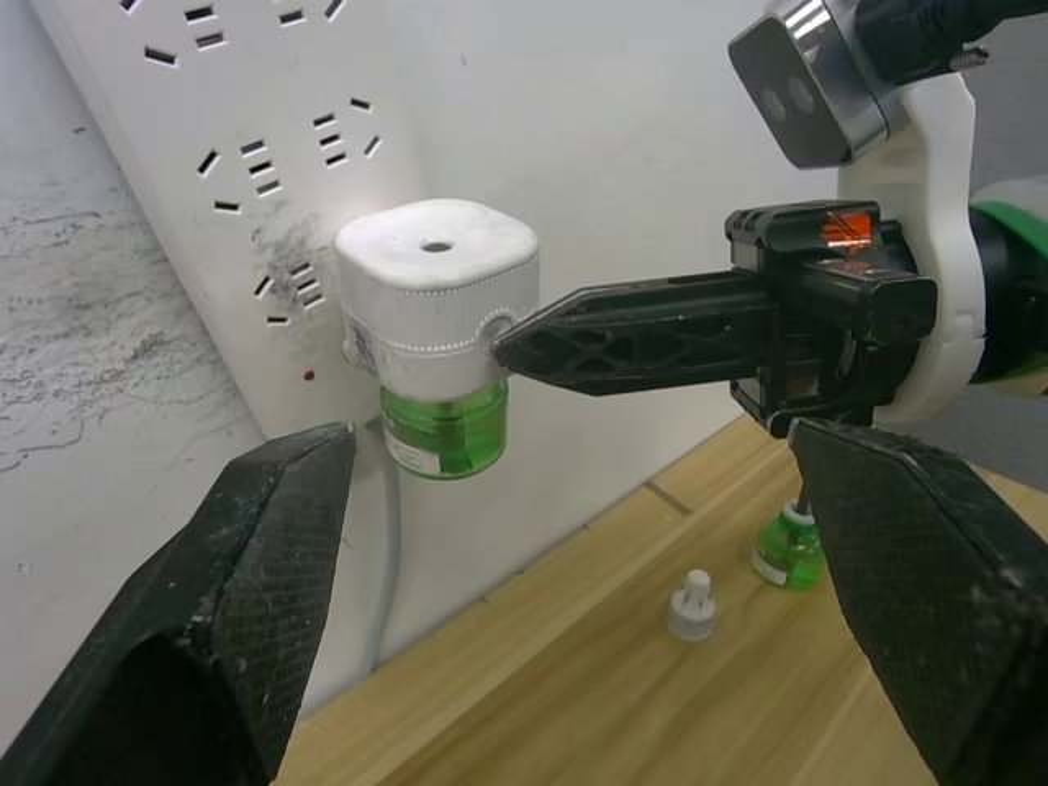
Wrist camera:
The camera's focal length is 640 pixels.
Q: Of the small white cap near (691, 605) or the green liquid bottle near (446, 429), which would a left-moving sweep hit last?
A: The green liquid bottle.
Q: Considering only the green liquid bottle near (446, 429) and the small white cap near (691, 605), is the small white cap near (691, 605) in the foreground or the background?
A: The background.
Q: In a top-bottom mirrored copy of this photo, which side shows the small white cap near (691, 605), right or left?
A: Right.
